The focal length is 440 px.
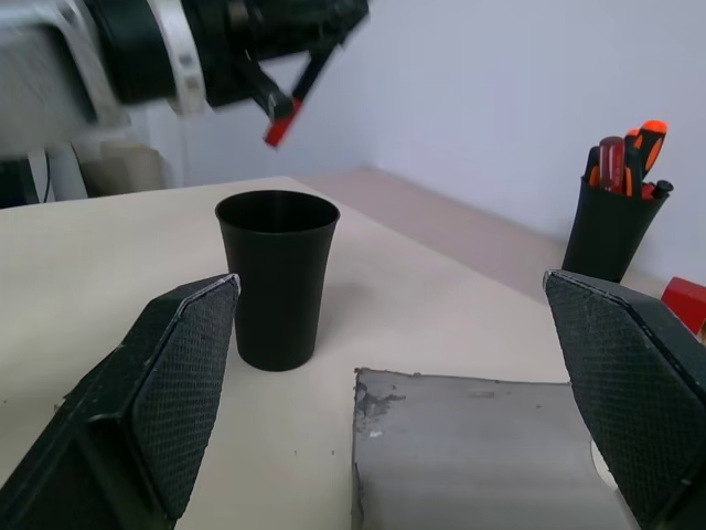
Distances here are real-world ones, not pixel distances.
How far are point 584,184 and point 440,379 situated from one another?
286 millimetres

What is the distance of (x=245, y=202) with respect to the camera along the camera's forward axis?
0.318 m

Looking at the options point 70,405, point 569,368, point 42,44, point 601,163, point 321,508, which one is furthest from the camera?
point 601,163

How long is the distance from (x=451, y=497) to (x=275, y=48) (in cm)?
25.3

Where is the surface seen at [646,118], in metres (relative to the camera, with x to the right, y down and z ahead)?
(0.338, -0.165, 0.490)

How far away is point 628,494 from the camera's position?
0.070 metres

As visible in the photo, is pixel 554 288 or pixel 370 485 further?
pixel 370 485

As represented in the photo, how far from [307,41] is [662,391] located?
0.729 ft

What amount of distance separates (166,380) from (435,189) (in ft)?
2.321

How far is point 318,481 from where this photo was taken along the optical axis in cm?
24.0

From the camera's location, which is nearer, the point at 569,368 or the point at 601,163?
the point at 569,368

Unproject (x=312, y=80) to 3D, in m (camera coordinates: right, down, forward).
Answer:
(-0.020, -0.107, 0.253)

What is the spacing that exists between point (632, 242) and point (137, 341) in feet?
1.679

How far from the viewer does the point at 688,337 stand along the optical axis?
6.6 centimetres

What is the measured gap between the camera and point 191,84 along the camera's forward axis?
203 mm

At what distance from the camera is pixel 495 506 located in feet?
0.751

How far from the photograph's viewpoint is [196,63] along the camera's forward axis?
0.655 feet

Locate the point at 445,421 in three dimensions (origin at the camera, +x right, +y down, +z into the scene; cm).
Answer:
(6.3, 10.1, 28.2)

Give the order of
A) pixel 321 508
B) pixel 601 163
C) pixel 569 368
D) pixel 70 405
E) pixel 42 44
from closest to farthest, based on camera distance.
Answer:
1. pixel 70 405
2. pixel 569 368
3. pixel 42 44
4. pixel 321 508
5. pixel 601 163

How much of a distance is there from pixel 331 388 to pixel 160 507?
0.822 ft

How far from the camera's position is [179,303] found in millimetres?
76

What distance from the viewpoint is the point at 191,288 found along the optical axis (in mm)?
85

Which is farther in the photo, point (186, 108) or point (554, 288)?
point (186, 108)
